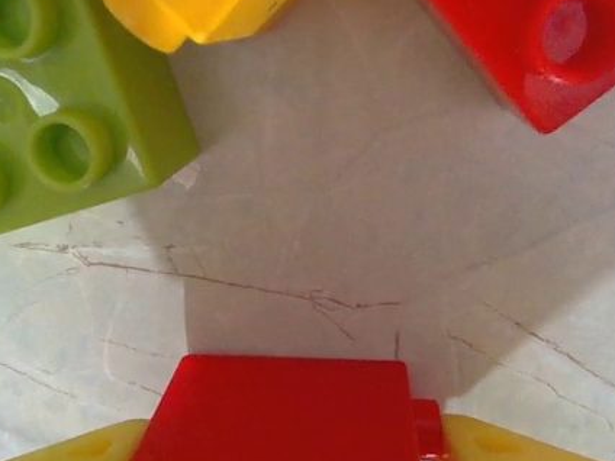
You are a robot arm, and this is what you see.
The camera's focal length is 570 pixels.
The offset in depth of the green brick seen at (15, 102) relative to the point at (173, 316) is -3.0 centimeters.
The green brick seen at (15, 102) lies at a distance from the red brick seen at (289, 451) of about 5.6 centimeters.
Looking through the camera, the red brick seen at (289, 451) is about 7.5 centimeters away.
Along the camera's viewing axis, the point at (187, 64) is 8.2 centimeters out.
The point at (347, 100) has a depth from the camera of 8.1 centimeters.
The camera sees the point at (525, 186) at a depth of 8.3 centimeters.
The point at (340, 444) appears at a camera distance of 7.7 centimeters.
